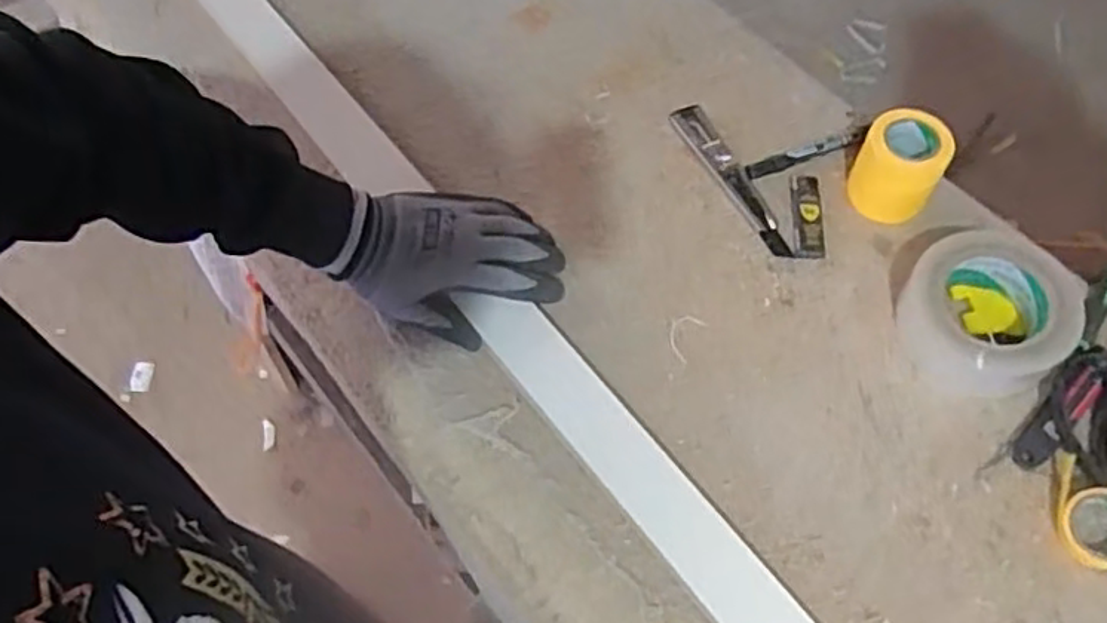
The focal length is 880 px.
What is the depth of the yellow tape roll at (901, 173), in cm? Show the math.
Endpoints: (928, 111), (868, 219)
Actual span ≈ 10.2 cm
Span in pixels = √((928 - 868)² + (219 - 111)²) = 124 px
Depth = focal length · actual span / span in pixels = 880 · 10.2 / 124 = 72.4 cm
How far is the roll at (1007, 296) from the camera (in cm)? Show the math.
Endpoints: (894, 312), (1084, 312)
Actual span ≈ 14.3 cm
Span in pixels = 1084 - 894 = 190 px
Depth = focal length · actual span / span in pixels = 880 · 14.3 / 190 = 66.2 cm
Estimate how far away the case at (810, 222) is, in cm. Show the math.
Endpoints: (805, 175), (811, 259)
Actual span ≈ 7.1 cm
Span in pixels = √((811 - 805)² + (259 - 175)²) = 84 px
Depth = focal length · actual span / span in pixels = 880 · 7.1 / 84 = 74.4 cm
